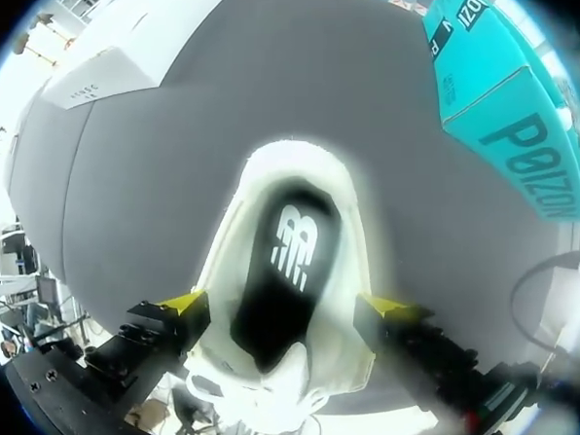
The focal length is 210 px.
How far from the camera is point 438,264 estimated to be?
0.182m

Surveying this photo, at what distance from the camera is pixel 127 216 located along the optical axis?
19.5 centimetres

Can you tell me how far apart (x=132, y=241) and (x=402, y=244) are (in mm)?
302

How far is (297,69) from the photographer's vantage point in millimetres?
190

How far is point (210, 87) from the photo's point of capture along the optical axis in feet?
0.634

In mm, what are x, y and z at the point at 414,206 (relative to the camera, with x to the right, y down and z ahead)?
(128, -11, 184)

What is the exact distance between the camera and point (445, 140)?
0.183 metres

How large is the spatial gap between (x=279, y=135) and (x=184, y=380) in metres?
0.336

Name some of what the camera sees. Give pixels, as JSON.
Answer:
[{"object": "shoe", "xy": [271, 195]}, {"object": "teal box", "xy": [510, 112]}]

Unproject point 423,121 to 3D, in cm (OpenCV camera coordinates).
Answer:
(15.7, -11.3, 18.4)

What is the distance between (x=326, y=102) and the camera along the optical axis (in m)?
0.188

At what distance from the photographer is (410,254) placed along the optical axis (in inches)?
7.22

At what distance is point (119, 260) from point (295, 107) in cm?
28.2

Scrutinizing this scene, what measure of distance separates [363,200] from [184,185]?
0.180 metres

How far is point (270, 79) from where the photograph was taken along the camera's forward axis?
7.51 inches
